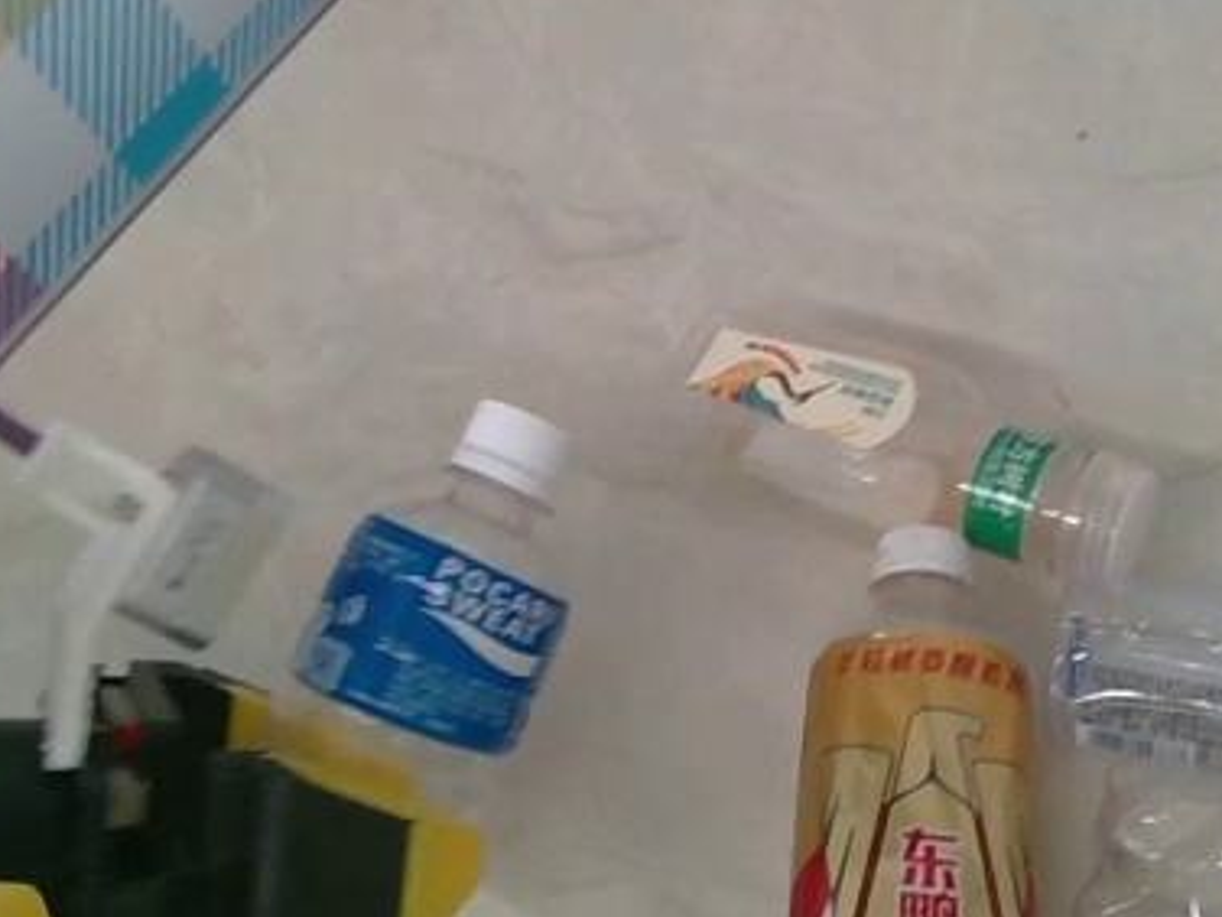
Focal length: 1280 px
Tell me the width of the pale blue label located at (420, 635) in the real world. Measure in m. 0.061 m
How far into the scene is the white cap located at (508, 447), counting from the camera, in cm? 34.4 cm
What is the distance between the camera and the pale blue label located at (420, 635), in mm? 317 mm
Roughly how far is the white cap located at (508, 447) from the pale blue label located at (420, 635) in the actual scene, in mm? 57 mm
